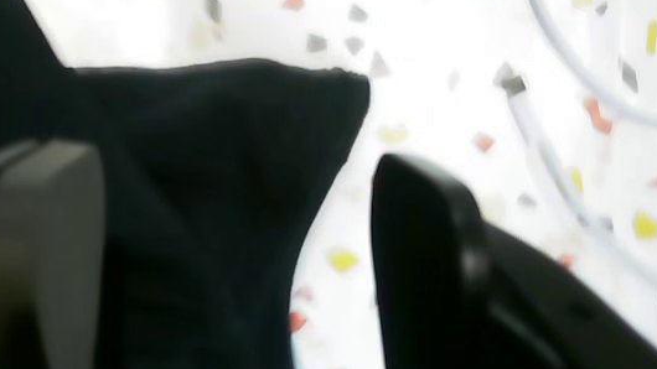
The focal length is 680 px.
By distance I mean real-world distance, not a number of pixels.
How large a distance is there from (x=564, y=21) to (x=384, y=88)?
7.8 centimetres

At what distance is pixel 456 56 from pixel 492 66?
0.015 metres

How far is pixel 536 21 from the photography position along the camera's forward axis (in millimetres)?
279

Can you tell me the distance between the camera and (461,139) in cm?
26.8

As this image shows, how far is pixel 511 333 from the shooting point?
3.13 inches

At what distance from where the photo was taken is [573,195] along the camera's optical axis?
284 millimetres

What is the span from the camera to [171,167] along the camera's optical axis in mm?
217

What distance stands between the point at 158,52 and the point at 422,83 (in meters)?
0.097

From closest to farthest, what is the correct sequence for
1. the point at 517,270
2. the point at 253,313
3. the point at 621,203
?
the point at 517,270 < the point at 253,313 < the point at 621,203

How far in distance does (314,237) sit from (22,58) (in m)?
0.115

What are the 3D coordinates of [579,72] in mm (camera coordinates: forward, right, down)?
(285, 95, -42)

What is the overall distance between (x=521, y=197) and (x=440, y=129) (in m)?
0.043

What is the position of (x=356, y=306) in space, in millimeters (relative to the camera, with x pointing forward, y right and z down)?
(253, 9, 46)

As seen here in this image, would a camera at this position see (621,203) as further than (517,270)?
Yes

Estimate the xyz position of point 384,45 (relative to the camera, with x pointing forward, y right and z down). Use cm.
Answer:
(25.8, 1.9, -4.9)

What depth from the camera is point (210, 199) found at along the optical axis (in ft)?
0.728

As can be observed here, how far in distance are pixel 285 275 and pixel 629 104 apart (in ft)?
0.513

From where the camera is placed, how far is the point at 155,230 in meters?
0.210

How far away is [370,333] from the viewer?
0.254m

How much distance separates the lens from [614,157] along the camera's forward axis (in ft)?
0.953

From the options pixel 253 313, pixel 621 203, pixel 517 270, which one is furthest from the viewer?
pixel 621 203

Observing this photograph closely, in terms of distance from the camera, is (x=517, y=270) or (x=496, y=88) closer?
(x=517, y=270)
